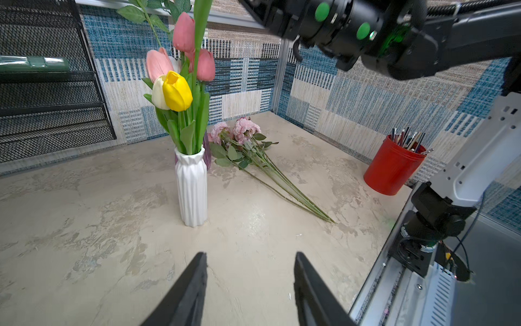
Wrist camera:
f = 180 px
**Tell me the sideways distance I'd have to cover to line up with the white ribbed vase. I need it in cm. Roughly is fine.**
Left by 11 cm

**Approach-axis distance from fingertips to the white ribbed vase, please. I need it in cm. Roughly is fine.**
23 cm

